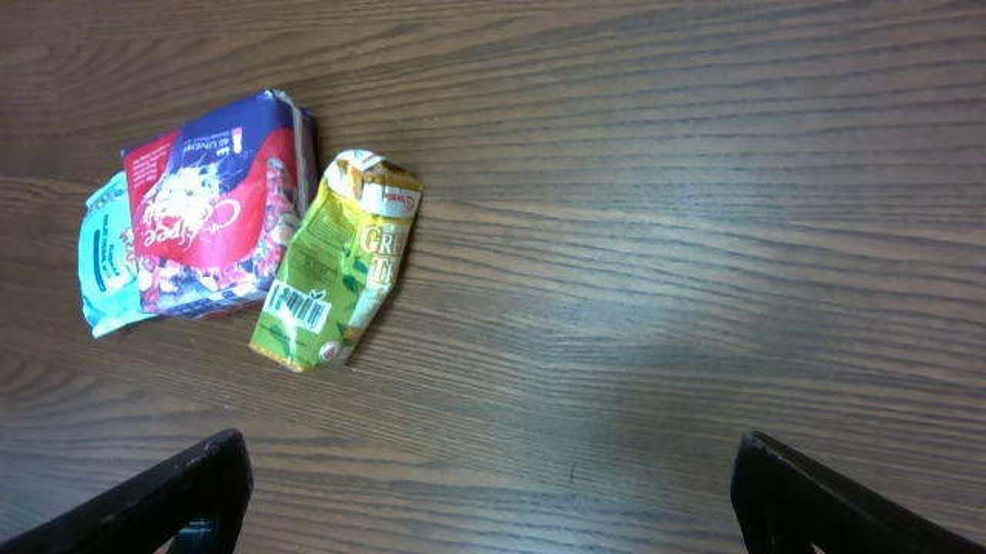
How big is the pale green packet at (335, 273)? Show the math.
Actual size ≈ 13.1 cm
Endpoints: (289, 367), (391, 163)
Apparent size = √((391 - 289)² + (367 - 163)²) = 228 px
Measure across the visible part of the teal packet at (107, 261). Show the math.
Actual size ≈ 10.8 cm
Endpoints: (94, 193), (121, 326)
Apparent size = √((121 - 94)² + (326 - 193)²) = 136 px
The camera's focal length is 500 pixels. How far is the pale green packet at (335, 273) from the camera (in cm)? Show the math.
Depth = focal length · actual size / apparent size = 500 · 13.1 / 228 = 28.7 cm
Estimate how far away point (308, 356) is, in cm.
28.5
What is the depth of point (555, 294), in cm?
29.5
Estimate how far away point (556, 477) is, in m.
0.288
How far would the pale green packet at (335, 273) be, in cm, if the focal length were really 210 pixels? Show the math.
Depth = focal length · actual size / apparent size = 210 · 13.1 / 228 = 12.1 cm
